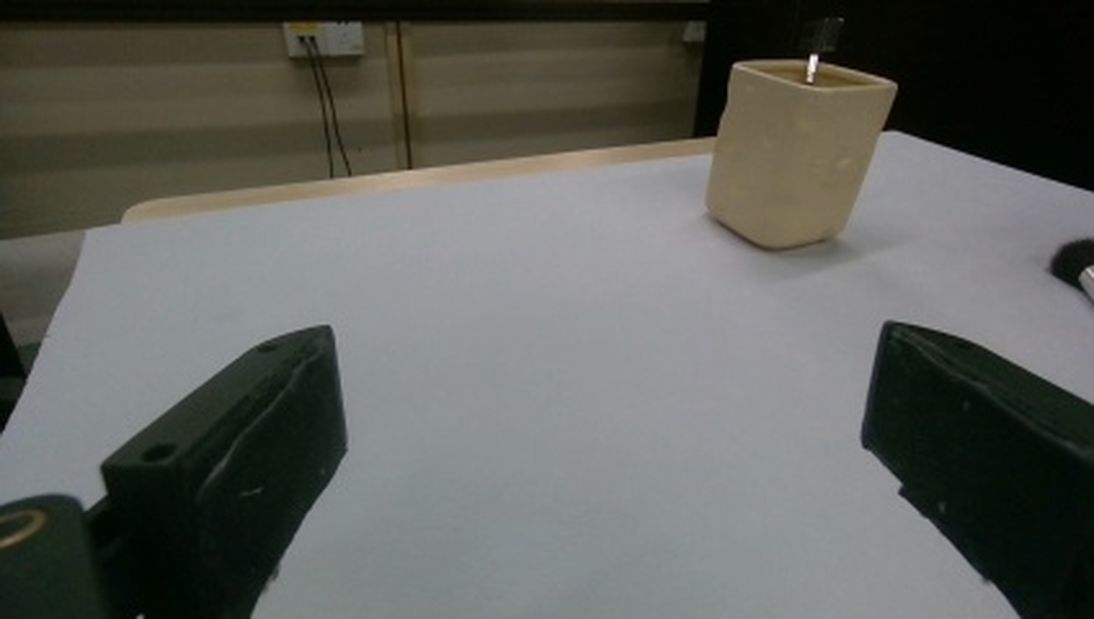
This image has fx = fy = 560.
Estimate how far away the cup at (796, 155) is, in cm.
35.9
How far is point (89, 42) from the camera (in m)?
1.098
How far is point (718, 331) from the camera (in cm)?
30.4
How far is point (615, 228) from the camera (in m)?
0.404
